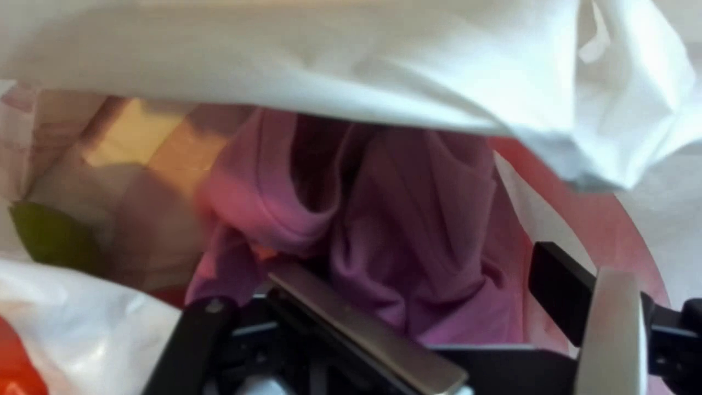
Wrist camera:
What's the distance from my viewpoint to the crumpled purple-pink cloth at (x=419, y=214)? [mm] Its depth is about 140 millimetres.
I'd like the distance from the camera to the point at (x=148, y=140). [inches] 7.3 inches or so.
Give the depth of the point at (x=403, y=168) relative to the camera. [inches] Maybe 5.5 inches.
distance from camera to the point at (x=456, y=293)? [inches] Approximately 5.5 inches.
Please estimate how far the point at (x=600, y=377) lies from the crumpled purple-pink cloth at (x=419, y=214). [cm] Looks like 7.4 centimetres.
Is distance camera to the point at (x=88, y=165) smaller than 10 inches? Yes.
